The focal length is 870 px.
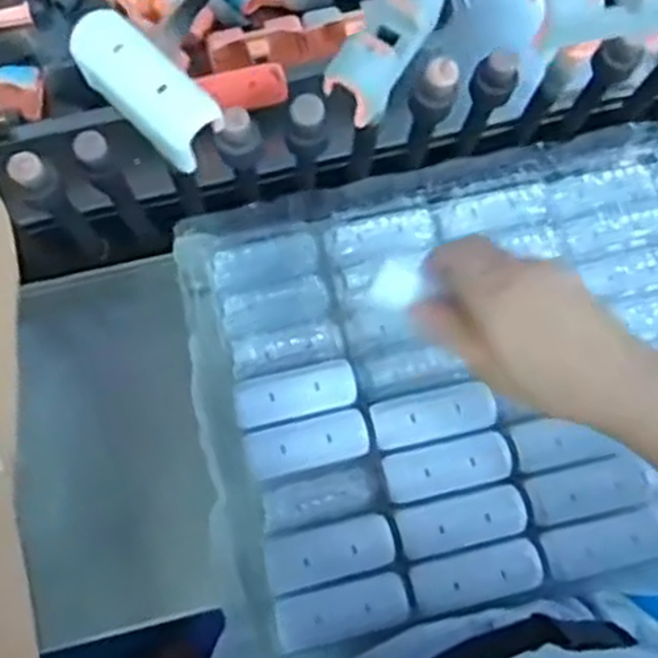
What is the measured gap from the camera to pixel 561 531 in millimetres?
526

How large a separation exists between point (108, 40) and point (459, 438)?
0.303 metres

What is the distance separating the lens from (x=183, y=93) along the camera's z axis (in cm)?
37.9

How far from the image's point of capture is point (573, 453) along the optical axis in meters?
0.524

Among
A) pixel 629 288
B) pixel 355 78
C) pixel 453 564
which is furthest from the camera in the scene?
pixel 629 288

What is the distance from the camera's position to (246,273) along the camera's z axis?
563 millimetres

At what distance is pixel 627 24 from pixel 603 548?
0.966ft

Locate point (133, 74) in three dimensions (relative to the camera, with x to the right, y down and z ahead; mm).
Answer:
(-86, -112, 376)

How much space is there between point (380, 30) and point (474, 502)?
0.913 ft

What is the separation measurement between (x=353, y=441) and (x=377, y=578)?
0.255ft

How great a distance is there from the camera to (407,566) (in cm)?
52.3

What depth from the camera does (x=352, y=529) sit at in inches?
21.09

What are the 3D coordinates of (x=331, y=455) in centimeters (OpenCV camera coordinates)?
(0.2, 7.4, 52.7)

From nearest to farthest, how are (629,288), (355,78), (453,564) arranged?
1. (355,78)
2. (453,564)
3. (629,288)

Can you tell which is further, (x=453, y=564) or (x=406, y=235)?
(x=406, y=235)

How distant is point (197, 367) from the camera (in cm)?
55.2

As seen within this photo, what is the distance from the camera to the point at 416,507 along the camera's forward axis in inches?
20.72

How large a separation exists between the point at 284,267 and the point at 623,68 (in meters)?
0.240

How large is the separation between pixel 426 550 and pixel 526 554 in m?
0.057

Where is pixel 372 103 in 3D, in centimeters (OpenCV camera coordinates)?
(2.0, -10.4, 39.4)

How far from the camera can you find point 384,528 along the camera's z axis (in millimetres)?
522

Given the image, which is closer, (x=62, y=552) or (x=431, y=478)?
(x=431, y=478)
